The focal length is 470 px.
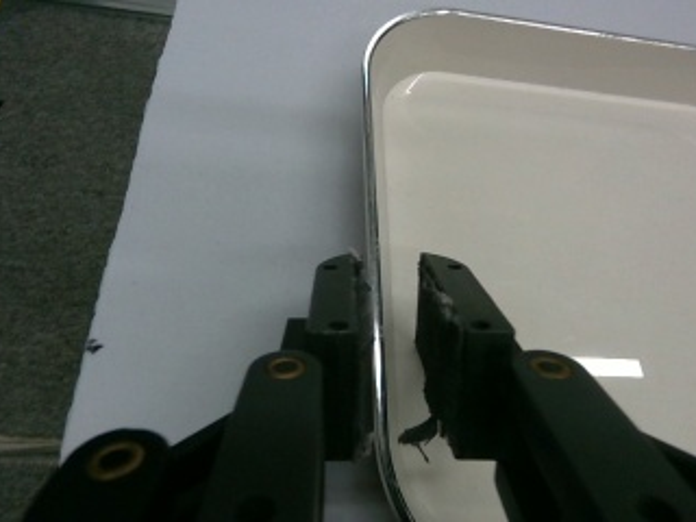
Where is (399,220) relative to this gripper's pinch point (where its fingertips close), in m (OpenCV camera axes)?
(0.005, -0.019, 0.025)

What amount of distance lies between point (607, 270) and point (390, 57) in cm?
9.4

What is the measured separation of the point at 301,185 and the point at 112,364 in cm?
6.6

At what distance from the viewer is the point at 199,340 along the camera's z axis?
11.2 cm

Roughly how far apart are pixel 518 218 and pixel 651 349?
5.1cm

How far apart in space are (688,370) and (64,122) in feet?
3.150

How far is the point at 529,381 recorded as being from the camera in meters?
0.065

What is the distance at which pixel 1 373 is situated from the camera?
2.179ft

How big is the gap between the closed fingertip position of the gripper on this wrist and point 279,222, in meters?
0.037

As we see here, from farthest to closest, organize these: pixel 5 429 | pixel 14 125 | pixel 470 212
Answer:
pixel 14 125, pixel 5 429, pixel 470 212

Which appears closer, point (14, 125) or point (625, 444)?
point (625, 444)

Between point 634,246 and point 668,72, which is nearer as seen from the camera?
point 634,246

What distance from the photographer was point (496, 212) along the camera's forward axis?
144 millimetres

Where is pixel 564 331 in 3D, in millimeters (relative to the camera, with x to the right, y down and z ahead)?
(60, 19, 129)

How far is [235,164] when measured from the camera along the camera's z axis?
13.4 centimetres

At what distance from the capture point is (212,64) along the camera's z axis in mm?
150

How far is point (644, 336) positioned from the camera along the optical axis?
0.131 meters

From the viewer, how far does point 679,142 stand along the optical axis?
168 mm

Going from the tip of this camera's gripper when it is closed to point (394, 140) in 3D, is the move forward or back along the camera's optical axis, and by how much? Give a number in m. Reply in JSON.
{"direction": "forward", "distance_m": 0.037}

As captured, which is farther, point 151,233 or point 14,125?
point 14,125

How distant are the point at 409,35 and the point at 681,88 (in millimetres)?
106

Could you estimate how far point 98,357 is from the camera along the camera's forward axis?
0.107 metres

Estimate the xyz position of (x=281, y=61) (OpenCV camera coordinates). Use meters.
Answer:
(-0.022, -0.065, 0.154)

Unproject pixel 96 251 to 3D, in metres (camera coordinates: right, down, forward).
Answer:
(-0.397, -0.016, 0.745)

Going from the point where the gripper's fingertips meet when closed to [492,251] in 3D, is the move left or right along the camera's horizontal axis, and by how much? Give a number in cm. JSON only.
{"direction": "right", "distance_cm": 3.2}

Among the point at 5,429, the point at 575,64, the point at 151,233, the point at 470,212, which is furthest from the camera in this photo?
the point at 5,429

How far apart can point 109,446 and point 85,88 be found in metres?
0.991
